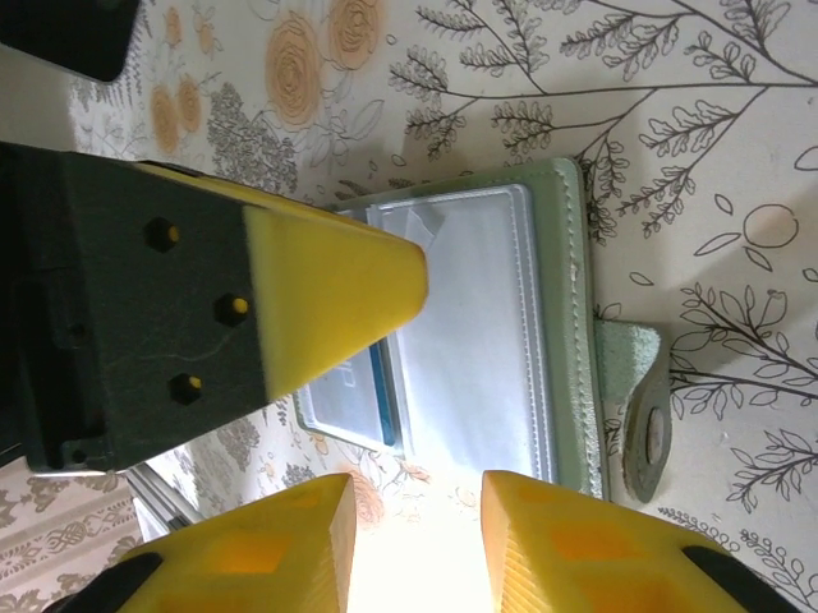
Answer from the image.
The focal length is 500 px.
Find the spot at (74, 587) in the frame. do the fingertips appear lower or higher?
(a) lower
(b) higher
b
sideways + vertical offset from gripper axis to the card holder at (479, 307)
1.9 centimetres right, 1.0 centimetres up
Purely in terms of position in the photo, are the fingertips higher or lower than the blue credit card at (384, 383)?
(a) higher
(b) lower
b
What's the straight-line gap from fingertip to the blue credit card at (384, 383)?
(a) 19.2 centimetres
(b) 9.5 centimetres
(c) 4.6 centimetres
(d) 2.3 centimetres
b
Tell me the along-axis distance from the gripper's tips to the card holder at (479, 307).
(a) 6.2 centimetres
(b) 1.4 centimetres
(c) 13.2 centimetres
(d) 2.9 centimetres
a
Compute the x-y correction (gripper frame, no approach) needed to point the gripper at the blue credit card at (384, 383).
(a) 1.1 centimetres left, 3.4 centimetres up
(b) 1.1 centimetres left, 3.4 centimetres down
b
